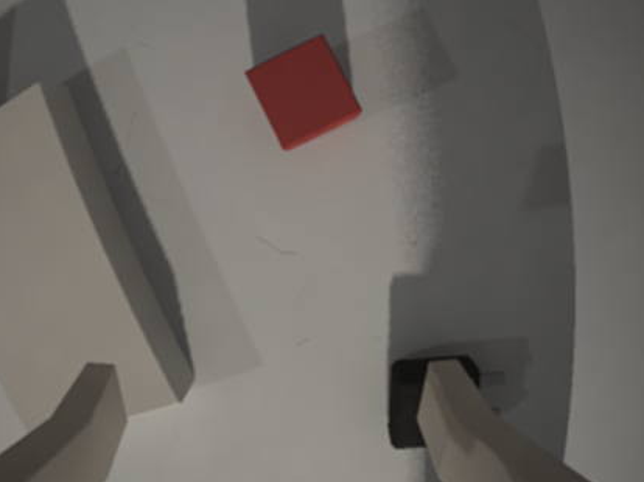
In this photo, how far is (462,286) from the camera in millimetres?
234

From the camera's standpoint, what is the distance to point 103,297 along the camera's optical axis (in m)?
0.204

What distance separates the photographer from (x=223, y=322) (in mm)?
237

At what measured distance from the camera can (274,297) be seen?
0.770ft

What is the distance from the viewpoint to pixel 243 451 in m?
0.251

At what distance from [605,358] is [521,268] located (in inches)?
34.48

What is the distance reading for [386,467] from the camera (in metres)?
0.253

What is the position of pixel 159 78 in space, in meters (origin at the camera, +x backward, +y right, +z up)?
(-0.215, -0.080, 0.081)

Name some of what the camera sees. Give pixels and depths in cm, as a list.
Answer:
- box (47, 260): 20.1 cm
- cube (304, 92): 18.3 cm
- plug (411, 391): 21.8 cm

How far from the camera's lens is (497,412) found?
232 mm

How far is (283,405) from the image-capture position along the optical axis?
0.245m

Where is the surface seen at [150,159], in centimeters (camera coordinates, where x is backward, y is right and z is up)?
(-22.2, -8.6, 4.1)
